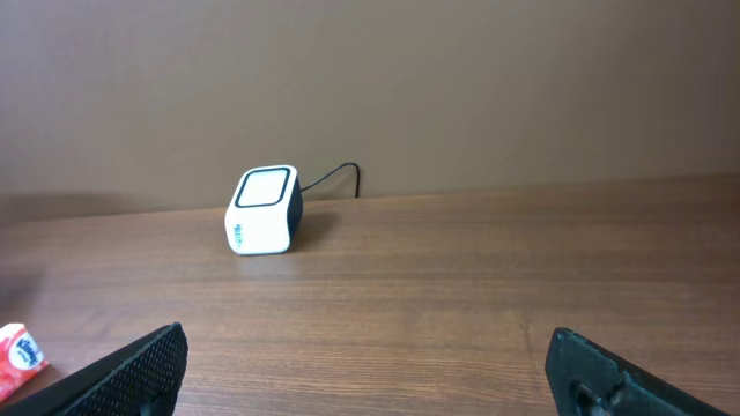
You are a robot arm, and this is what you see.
Question: For a vector drawn from the long red packet located at <21, 356> to the white barcode scanner located at <266, 207> in image coordinates, does its horizontal component point right or left?
Answer: right

Question: If the photo is flipped horizontally, on which side of the long red packet located at <21, 356> would the white barcode scanner located at <266, 207> appear: right or left?
Answer: left

Question: If pixel rows were numbered from the bottom of the photo upward, which of the white barcode scanner located at <266, 207> or the long red packet located at <21, 356> would sit on a lower-numbered row?
Answer: the long red packet

Question: Plotting raw top-origin pixel (x, y) centers on a standard y-up chart, which point sits nearer the chart's top, the white barcode scanner located at <266, 207> or the long red packet located at <21, 356>?
Answer: the long red packet

